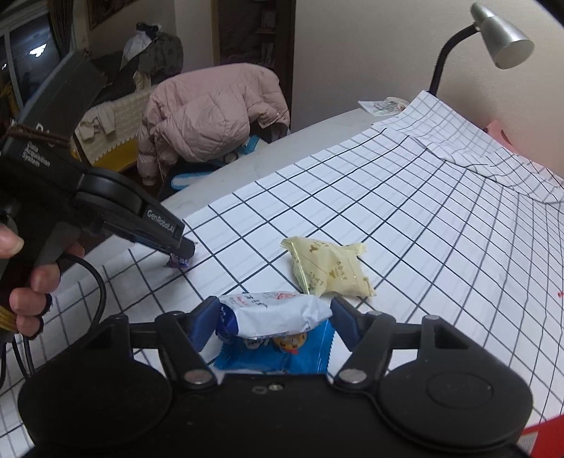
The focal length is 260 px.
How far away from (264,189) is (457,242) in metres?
0.277

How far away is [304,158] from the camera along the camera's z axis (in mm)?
414

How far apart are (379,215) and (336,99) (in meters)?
0.848

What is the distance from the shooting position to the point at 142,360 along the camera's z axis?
0.628 feet

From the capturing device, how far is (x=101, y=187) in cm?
10.8

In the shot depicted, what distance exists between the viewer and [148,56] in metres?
1.273

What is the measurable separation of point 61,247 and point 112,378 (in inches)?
4.71

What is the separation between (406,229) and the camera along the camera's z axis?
12.18 inches

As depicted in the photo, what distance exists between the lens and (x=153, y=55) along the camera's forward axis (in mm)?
1276

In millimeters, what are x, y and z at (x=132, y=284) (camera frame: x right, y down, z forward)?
(-154, 47, 245)

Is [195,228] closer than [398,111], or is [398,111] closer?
[195,228]

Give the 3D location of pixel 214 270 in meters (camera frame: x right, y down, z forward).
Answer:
(-0.064, 0.031, 0.263)

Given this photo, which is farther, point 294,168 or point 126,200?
point 294,168

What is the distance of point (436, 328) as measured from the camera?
78 mm

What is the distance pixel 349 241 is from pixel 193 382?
26.4cm

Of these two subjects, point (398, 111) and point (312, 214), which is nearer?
point (312, 214)

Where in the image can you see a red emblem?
(286, 296)

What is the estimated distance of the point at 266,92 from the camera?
863 mm
